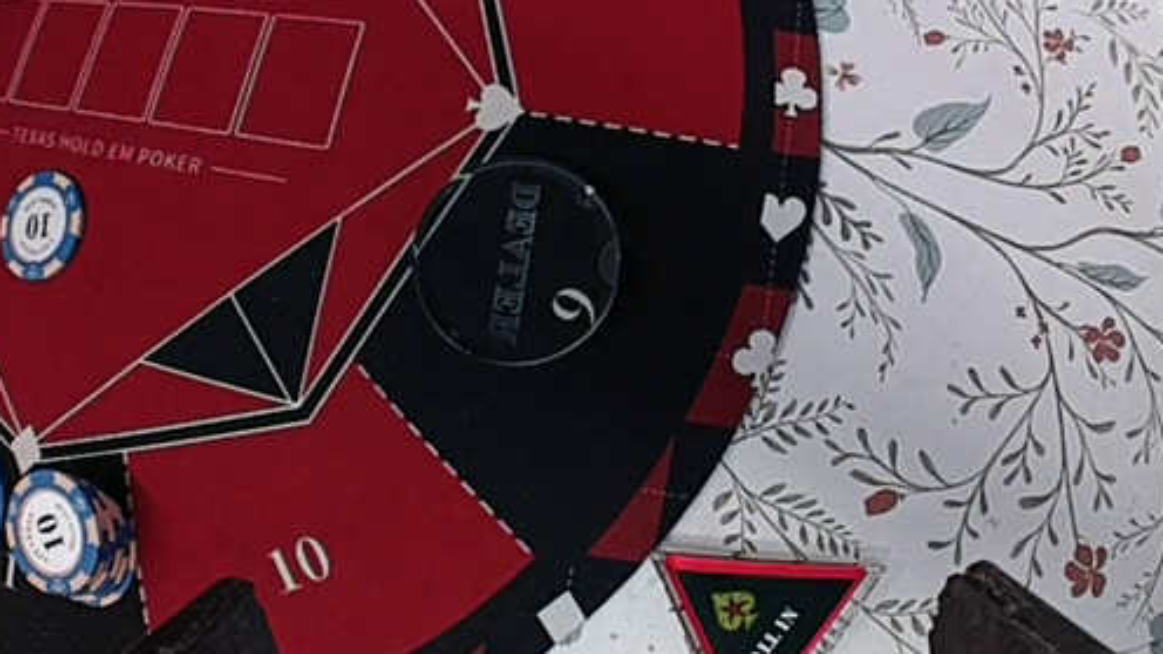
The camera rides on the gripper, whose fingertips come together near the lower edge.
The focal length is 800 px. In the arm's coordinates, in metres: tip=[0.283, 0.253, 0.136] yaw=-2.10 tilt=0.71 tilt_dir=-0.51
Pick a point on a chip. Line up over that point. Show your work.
Chip: pixel (41, 233)
Spot straight below the gripper: (610, 522)
Gap right in the picture ≈ -0.200 m
Gap up in the picture ≈ 0.088 m
Picture right, in the arm's axes = (cos(yaw), sin(yaw)) = (cos(-2.10), sin(-2.10)) = (-0.505, -0.863)
Picture up, in the arm's axes = (-sin(yaw), cos(yaw)) = (0.863, -0.505)
Move = gap right × picture right + gap up × picture up = -0.200 × (-0.505, -0.863) + 0.088 × (0.863, -0.505) = (0.177, 0.128) m
Goal = tip + move = (0.283, 0.253) + (0.177, 0.128) = (0.460, 0.381) m
Distance to move = √(0.177² + 0.128²) = 0.218 m
Lined up to begin with (within 0.02 m)? 0.218 ≥ 0.02, so no
